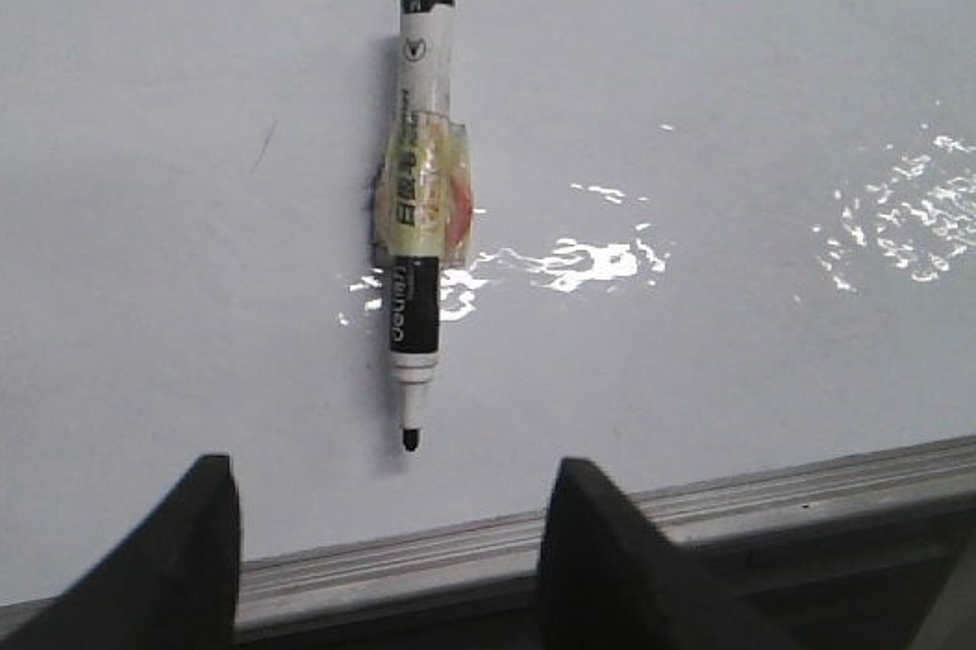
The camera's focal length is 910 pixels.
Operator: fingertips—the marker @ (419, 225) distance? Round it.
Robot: approximately 13cm
